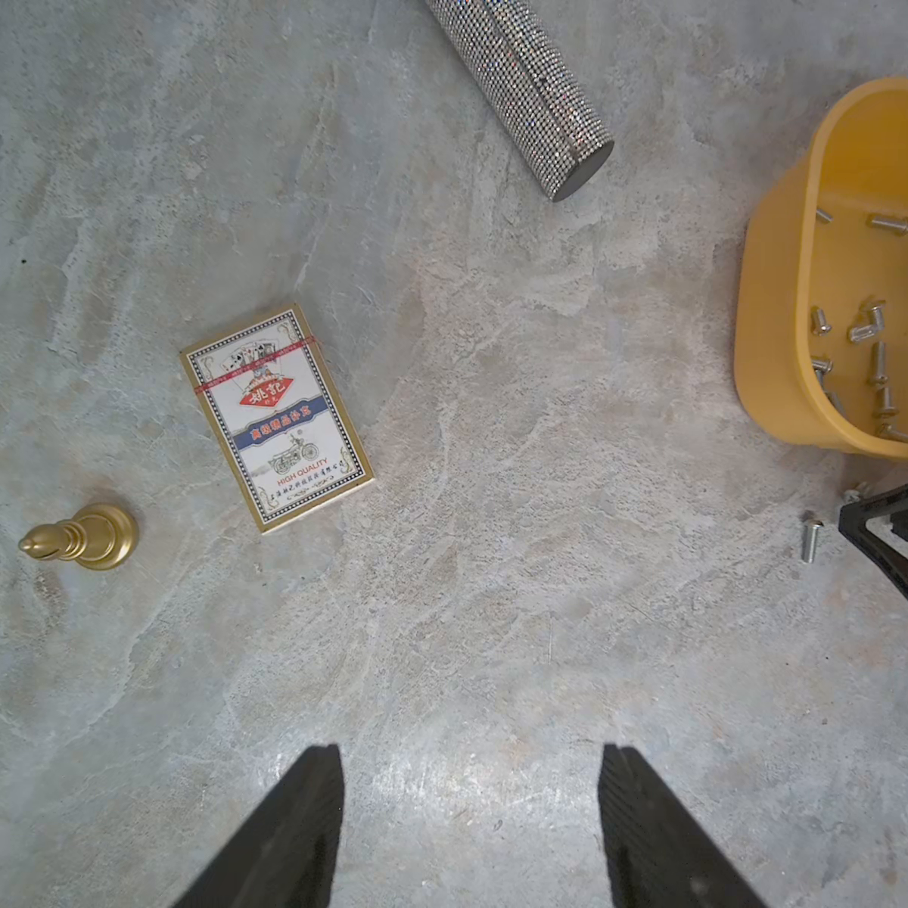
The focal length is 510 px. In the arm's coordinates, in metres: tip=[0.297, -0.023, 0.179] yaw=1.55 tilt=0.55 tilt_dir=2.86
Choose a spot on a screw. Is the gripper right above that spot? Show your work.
Screw: pixel (885, 222)
Going straight down, the gripper lands at: (430, 595)
Gap right in the image ≈ 0.261 m
Gap up in the image ≈ 0.194 m
Image right, in the arm's axes = (cos(yaw), sin(yaw)) = (cos(1.55), sin(1.55)) = (0.021, 1.000)
Image up, in the arm's axes = (-sin(yaw), cos(yaw)) = (-1.000, 0.021)
Move = gap right × image right + gap up × image up = 0.261 × (0.021, 1.000) + 0.194 × (-1.000, 0.021) = (-0.189, 0.265) m
Target = tip + move = (0.297, -0.023) + (-0.189, 0.265) = (0.108, 0.242) m
Distance to move = √((-0.189)² + 0.265²) = 0.325 m
Lined up (within 0.02 m)? 0.325 ≥ 0.02, so no
